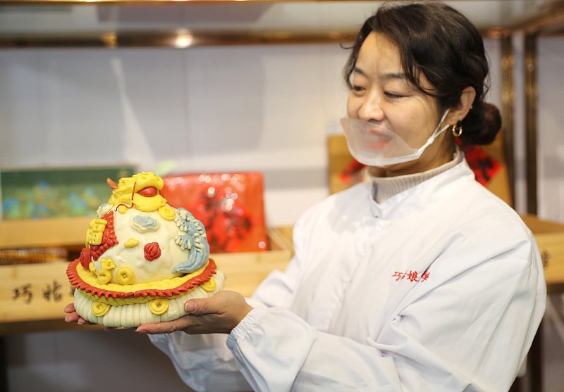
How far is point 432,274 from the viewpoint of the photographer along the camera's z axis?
0.87 m

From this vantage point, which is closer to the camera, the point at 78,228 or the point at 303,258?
the point at 303,258

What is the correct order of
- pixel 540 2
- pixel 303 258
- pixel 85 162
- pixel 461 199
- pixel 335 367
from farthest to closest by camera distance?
1. pixel 85 162
2. pixel 540 2
3. pixel 303 258
4. pixel 461 199
5. pixel 335 367

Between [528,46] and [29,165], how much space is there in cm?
196

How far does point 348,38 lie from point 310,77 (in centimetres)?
22

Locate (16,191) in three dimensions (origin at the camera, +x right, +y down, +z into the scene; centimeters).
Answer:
(-93, -2, 167)

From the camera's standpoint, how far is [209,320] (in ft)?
2.74

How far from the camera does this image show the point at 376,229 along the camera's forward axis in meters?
1.09

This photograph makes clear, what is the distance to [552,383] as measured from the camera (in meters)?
2.03

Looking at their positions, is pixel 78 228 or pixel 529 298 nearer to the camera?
pixel 529 298

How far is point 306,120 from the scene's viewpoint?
186 cm

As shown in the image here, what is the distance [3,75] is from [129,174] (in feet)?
1.85

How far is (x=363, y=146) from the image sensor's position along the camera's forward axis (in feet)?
3.45

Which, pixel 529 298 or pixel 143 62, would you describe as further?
pixel 143 62

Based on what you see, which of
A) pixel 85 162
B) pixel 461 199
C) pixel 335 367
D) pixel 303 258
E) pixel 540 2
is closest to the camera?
pixel 335 367

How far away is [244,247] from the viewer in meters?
1.62

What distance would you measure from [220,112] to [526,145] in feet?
4.07

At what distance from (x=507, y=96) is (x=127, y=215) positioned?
1.64 meters

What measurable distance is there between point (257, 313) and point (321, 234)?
15.7 inches

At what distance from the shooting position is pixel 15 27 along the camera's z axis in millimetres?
1536

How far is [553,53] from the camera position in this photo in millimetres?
1923

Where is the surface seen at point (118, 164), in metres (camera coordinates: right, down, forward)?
(-0.60, -0.12, 1.75)

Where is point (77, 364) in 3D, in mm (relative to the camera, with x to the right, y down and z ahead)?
(-788, 651, 1842)
